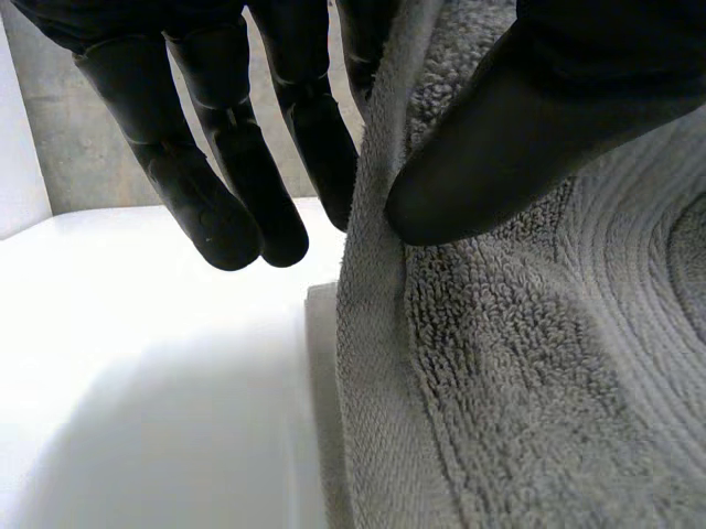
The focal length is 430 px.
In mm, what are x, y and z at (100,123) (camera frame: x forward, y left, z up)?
(535, 315, 180)

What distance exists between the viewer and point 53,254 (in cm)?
38.8

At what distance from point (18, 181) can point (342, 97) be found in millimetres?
393

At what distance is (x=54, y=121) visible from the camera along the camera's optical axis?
20.60 inches

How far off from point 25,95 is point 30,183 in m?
0.11

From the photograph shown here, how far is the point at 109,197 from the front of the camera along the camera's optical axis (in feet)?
1.85

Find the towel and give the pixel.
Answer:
[506,364]

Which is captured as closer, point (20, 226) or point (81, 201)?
point (20, 226)

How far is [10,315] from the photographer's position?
0.898 ft

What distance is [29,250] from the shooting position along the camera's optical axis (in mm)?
397

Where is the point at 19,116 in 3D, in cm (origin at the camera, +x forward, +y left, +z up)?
(48.7, 38.0, 17.3)

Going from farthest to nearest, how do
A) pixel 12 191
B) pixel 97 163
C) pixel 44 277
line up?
1. pixel 97 163
2. pixel 12 191
3. pixel 44 277

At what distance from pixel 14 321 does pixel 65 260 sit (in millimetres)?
115

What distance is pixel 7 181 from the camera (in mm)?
455

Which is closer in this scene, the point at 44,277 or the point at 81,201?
the point at 44,277

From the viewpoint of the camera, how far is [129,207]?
0.56 meters

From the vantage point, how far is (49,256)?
0.38 m

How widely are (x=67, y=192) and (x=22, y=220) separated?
3.45 inches
